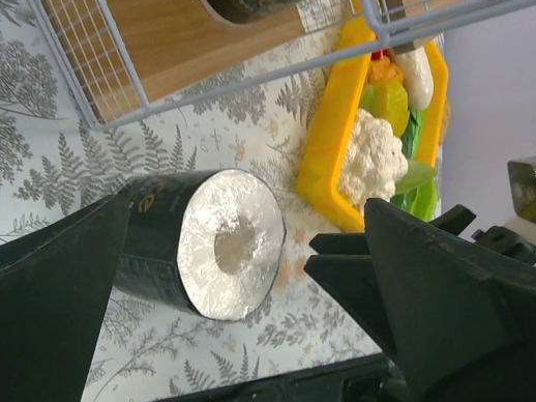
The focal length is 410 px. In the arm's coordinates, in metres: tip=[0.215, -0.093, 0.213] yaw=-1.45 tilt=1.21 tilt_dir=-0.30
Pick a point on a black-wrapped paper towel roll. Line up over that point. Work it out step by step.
Black-wrapped paper towel roll: at (205, 240)
Going straight down, the gripper lands at: (41, 209)
Gap right in the image ~ 0.060 m
Gap up in the image ~ -0.019 m
Image right, in the arm's axes = (cos(yaw), sin(yaw)) = (cos(-1.45), sin(-1.45)) = (0.121, -0.993)
Image up, in the arm's axes = (-sin(yaw), cos(yaw)) = (0.993, 0.121)
Move = gap right * image right + gap up * image up = 0.060 * (0.121, -0.993) + (-0.019) * (0.993, 0.121) = (-0.012, -0.062) m
New position = tip + move = (0.215, -0.093) + (-0.012, -0.062) = (0.203, -0.155) m
Distance to move = sqrt((-0.012)**2 + (-0.062)**2) = 0.063 m
Already lined up (within 0.02 m)? 0.063 >= 0.02, so no
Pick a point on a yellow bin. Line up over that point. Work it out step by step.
Yellow bin: at (333, 121)
Going straight down, the gripper lands at: (41, 209)
Gap right in the image ~ 0.301 m
Gap up in the image ~ 0.107 m
Image right, in the arm's axes = (cos(yaw), sin(yaw)) = (cos(-1.45), sin(-1.45)) = (0.121, -0.993)
Image up, in the arm's axes = (-sin(yaw), cos(yaw)) = (0.993, 0.121)
Move = gap right * image right + gap up * image up = 0.301 * (0.121, -0.993) + 0.107 * (0.993, 0.121) = (0.143, -0.286) m
New position = tip + move = (0.215, -0.093) + (0.143, -0.286) = (0.358, -0.379) m
Distance to move = sqrt(0.143**2 + (-0.286)**2) = 0.320 m
Already lined up (within 0.02 m)? 0.320 >= 0.02, so no
